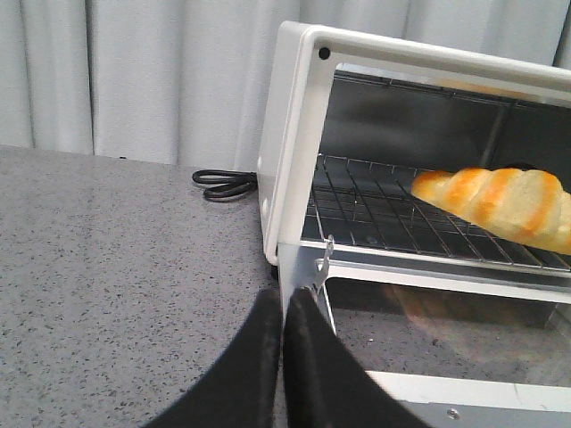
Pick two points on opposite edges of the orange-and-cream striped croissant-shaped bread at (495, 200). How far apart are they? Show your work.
True size ~ 5.3 cm
Edge pixels: (489, 230), (503, 168)
Size in pixels = sqrt((503 - 489)**2 + (230 - 168)**2) = 64 px
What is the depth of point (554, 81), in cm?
31.1
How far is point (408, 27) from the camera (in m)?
0.615
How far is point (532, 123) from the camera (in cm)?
49.2
